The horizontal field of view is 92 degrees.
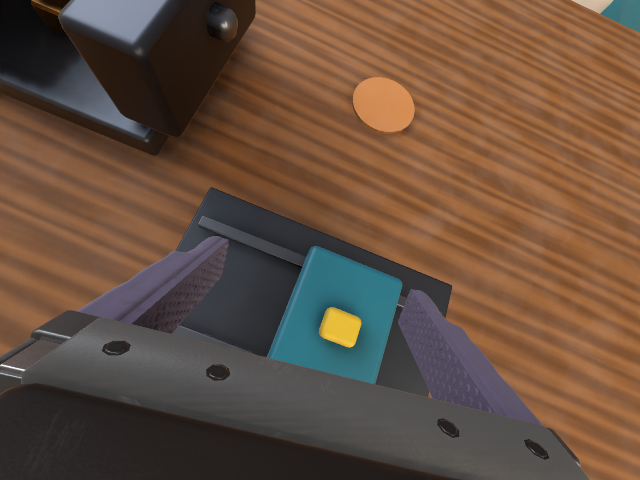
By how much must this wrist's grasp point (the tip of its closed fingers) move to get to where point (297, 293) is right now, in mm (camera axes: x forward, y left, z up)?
(72, 17, -19)

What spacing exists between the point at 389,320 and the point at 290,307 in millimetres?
85

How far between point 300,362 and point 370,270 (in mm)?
97

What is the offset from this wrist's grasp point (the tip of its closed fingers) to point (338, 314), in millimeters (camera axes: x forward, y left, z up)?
(58, -17, -33)

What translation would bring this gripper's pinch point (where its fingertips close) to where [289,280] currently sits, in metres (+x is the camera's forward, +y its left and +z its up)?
(0.121, 0.028, -0.015)

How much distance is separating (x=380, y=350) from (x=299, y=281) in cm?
8.8

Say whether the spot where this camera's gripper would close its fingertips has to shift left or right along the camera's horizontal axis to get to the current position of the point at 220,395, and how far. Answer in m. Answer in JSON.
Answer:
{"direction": "left", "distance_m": 0.016}

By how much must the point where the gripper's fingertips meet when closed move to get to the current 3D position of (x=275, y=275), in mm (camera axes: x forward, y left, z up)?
(120, 42, -10)

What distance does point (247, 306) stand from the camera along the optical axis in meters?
0.291

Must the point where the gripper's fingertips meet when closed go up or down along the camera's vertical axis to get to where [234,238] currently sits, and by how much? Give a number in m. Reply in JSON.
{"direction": "up", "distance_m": 0.027}

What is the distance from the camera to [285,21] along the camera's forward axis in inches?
15.57

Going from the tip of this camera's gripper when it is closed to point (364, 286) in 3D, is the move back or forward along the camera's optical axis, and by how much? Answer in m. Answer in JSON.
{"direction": "forward", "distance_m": 0.083}

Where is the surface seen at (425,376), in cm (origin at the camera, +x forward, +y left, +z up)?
(13.9, -4.8, -6.2)

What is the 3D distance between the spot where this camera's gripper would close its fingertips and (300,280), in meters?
0.079

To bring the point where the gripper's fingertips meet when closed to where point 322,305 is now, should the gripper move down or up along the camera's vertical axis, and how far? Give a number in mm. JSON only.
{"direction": "down", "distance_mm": 29}

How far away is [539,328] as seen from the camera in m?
0.337

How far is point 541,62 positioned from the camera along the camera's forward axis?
0.455 metres

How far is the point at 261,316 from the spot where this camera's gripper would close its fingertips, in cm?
12.8

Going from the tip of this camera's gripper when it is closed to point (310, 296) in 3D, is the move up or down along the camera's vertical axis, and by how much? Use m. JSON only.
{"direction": "down", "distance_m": 0.022}

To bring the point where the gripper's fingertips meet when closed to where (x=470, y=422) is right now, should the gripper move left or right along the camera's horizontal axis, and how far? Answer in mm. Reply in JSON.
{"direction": "right", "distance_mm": 36}
